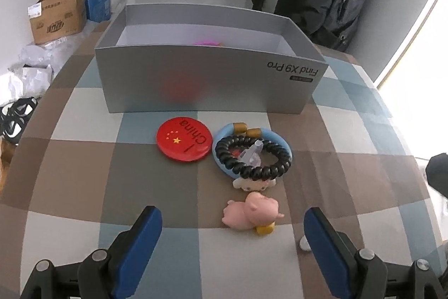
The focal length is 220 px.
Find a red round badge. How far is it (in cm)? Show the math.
Position in the image: (184, 139)
Endpoints: (156, 139), (212, 139)
Apparent span = 212 - 156 = 56 px
Physical span ≈ 4.2 cm
Distance from the camera = focal length * physical span / apparent span = 220 * 4.2 / 56 = 16.5 cm
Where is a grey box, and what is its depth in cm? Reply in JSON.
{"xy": [211, 83], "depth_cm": 15.8}
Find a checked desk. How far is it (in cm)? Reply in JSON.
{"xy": [90, 161], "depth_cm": 13.4}
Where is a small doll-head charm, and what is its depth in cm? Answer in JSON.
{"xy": [255, 185], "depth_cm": 14.1}
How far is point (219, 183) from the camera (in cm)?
14.8
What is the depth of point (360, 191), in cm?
16.9
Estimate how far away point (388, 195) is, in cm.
17.2
